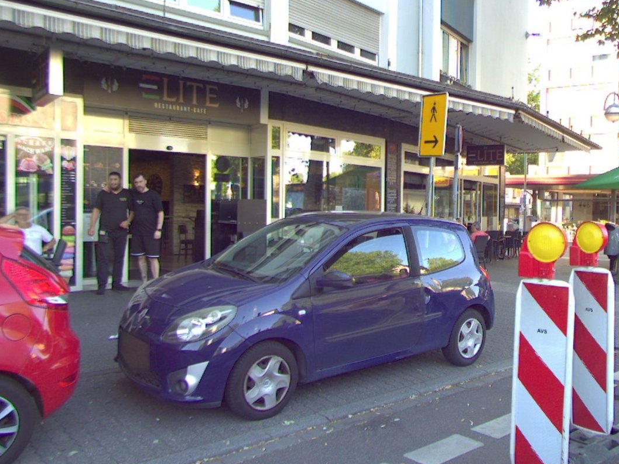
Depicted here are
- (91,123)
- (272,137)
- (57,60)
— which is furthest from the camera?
(272,137)

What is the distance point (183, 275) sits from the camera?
192 inches

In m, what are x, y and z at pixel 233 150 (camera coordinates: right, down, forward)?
(-1.41, -1.51, 11.41)

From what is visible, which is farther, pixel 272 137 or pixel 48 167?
pixel 272 137

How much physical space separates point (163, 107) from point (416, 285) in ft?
20.3

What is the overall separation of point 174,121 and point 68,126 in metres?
2.01

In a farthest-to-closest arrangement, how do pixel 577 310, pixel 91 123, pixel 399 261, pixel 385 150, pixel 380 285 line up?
pixel 385 150, pixel 91 123, pixel 577 310, pixel 399 261, pixel 380 285

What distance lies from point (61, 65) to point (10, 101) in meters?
1.46

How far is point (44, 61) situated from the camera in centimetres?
796

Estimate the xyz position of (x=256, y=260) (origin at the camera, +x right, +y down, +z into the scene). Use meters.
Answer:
(-0.43, 0.22, 4.95)

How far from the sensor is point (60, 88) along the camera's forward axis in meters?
9.04

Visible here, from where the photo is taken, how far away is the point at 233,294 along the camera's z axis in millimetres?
4345

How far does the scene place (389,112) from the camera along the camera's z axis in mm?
13250

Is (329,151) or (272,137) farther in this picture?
(329,151)

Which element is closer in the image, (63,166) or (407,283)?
(407,283)

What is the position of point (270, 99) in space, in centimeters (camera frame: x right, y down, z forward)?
(-71, -237, 1098)

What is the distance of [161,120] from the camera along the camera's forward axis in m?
10.6

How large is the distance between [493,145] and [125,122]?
10.6 m

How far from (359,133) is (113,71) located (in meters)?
5.29

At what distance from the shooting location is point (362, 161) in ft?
42.2

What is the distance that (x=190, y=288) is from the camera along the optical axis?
15.2 ft

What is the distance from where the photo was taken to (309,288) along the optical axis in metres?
4.54

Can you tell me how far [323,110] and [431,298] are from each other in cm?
734
